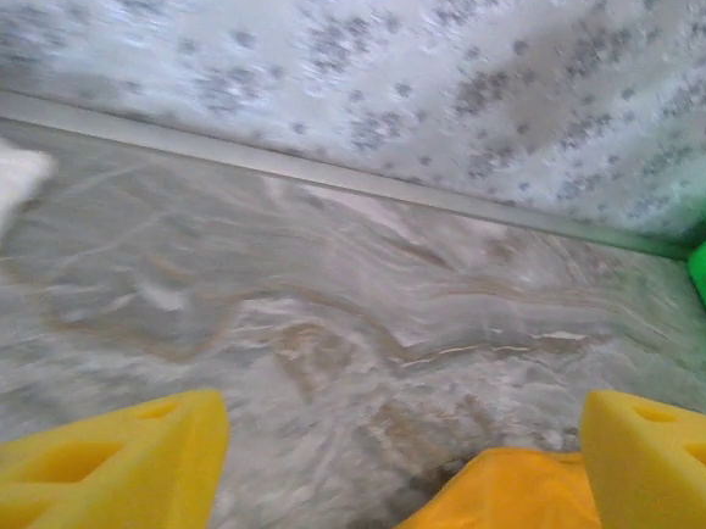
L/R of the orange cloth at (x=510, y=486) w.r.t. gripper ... right
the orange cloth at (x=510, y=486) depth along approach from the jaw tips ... 0.141 metres
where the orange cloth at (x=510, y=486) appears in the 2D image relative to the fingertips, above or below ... below
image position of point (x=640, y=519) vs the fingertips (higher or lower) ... lower
